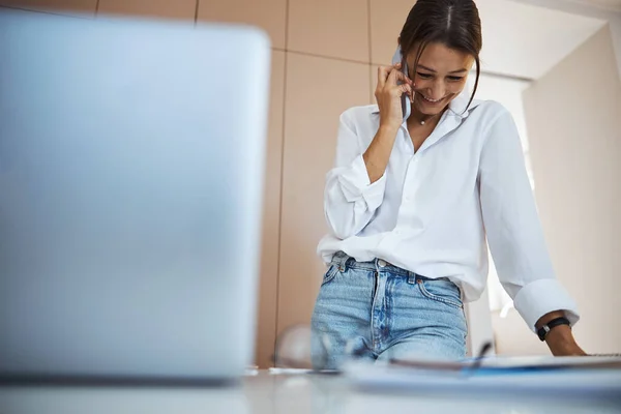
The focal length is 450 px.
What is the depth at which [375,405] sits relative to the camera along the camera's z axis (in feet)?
0.75

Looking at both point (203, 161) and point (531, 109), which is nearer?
point (203, 161)

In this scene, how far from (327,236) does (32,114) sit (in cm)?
66

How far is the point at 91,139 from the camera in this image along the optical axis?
265mm

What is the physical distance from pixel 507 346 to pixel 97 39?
2.26 meters

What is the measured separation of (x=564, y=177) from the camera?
243 cm

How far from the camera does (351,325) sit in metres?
0.78

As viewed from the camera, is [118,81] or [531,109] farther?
[531,109]

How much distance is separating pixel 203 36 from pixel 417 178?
0.68m

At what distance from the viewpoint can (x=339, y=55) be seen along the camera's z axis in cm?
182

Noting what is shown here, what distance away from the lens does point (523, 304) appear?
736 millimetres

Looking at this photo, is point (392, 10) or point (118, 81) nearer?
point (118, 81)

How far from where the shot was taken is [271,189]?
1594mm

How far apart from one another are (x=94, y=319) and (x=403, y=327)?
0.57 meters

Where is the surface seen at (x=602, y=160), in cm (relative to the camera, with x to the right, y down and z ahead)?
(148, -23, 228)

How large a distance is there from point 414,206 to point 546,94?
2.05 m

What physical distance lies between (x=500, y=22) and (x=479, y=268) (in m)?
1.63

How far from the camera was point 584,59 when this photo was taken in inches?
94.0

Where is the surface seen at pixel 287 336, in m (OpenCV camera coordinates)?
(-0.07, 0.42, 1.45)

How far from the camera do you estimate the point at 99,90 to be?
0.88 feet

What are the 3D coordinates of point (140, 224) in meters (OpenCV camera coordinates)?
(-0.10, 0.01, 0.26)

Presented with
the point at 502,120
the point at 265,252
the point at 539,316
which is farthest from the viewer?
the point at 265,252

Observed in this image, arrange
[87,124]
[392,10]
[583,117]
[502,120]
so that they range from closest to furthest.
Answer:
1. [87,124]
2. [502,120]
3. [392,10]
4. [583,117]
